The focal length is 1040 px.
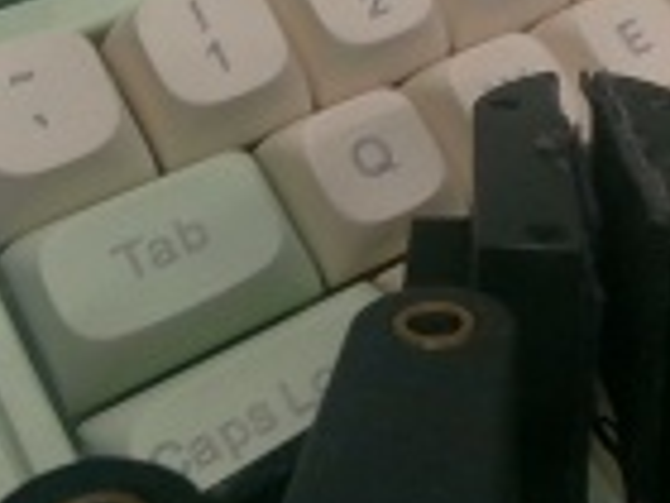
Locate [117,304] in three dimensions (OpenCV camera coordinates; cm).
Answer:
(-2.0, 0.5, 10.0)

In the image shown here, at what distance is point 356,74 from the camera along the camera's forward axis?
0.116 m

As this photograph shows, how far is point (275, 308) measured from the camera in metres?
0.107

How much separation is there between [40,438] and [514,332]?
5.0 cm

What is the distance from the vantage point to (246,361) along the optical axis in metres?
0.101

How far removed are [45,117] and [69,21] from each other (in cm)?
1.8

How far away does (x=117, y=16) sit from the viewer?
11.8 centimetres

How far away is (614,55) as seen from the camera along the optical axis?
11.9 cm

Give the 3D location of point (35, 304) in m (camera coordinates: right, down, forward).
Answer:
(-0.027, 0.005, 0.101)

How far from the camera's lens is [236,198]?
0.106 m

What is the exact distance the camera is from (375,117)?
0.112 m

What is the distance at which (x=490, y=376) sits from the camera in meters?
0.068

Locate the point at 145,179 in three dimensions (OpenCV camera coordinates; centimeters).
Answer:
(-1.9, -0.8, 11.0)

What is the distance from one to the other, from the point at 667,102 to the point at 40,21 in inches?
2.69

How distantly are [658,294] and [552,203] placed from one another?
1.1cm

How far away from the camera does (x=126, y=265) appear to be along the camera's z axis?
0.101 m

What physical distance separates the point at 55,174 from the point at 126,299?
0.048ft
